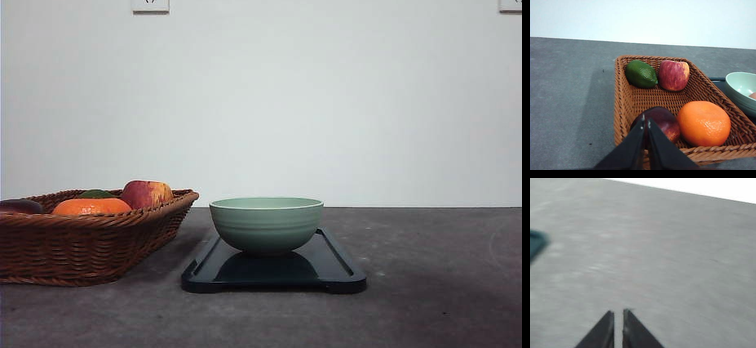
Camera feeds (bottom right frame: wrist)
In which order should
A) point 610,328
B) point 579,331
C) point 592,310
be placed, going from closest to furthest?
1. point 610,328
2. point 579,331
3. point 592,310

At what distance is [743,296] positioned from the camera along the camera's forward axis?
39.4cm

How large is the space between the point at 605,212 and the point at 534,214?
13.7cm

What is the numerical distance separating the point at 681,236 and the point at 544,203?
11.16 inches

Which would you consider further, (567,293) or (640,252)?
(640,252)

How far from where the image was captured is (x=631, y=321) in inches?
4.41

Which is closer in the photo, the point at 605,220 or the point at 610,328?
the point at 610,328

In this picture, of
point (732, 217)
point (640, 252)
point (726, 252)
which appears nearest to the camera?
point (640, 252)

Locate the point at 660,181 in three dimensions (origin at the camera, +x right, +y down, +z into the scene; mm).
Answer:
(44, -208, 696)

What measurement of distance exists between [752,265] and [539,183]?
0.49 metres

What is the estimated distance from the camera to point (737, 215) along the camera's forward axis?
2.045ft

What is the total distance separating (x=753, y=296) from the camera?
1.304 ft

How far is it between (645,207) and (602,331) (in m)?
0.51

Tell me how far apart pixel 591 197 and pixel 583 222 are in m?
0.12

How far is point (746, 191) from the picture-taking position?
0.68 m

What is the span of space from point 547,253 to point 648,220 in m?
0.22

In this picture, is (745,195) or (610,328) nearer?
(610,328)

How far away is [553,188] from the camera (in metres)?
0.61

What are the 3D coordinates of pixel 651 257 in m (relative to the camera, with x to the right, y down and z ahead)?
(0.013, -0.009, 0.440)

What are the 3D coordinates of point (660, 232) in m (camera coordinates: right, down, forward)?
(0.032, -0.058, 0.512)

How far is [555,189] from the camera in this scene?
0.60m

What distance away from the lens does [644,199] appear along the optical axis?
0.63 m

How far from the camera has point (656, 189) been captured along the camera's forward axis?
2.264 feet
